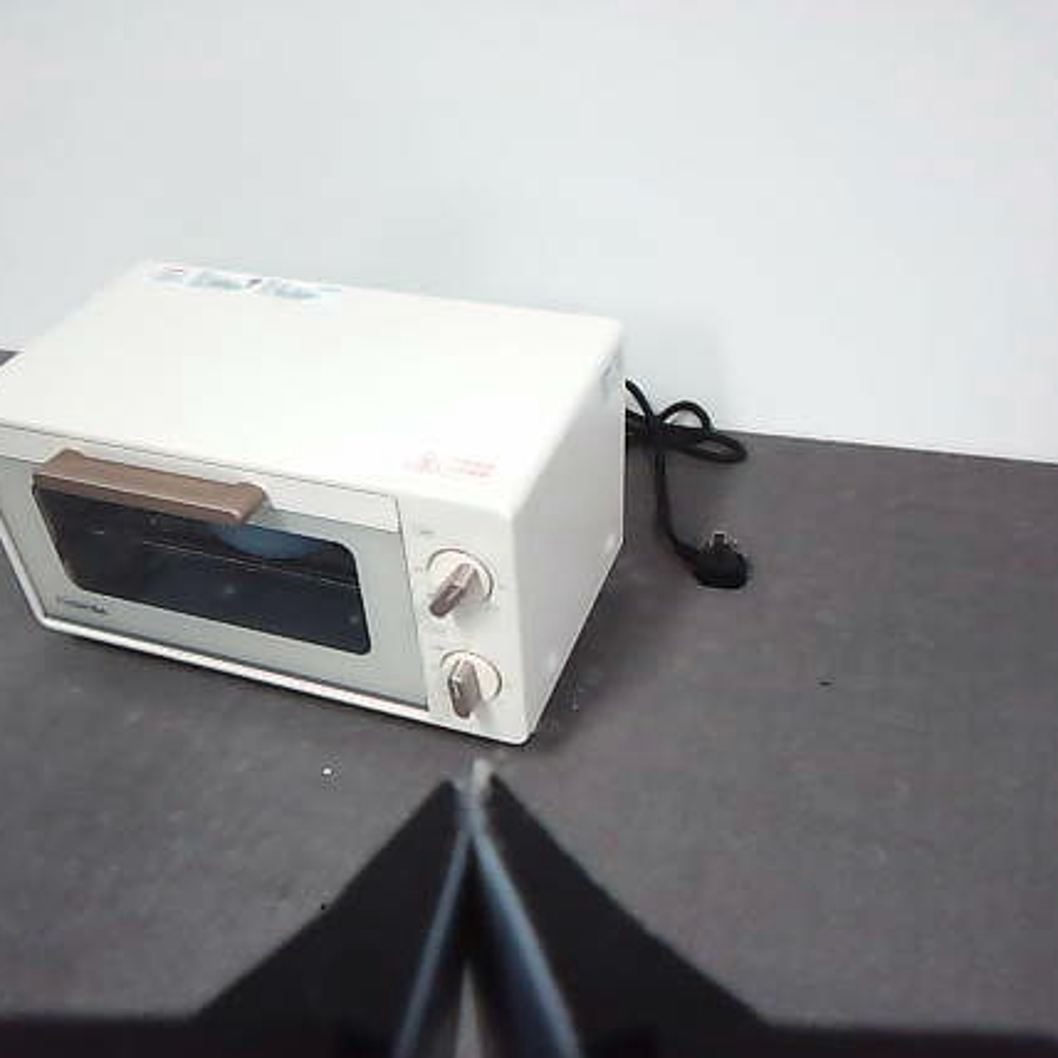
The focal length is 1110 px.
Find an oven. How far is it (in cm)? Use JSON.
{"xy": [297, 493], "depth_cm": 59.4}
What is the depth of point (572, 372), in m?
0.640
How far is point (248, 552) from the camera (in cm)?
65.5
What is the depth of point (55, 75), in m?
0.919
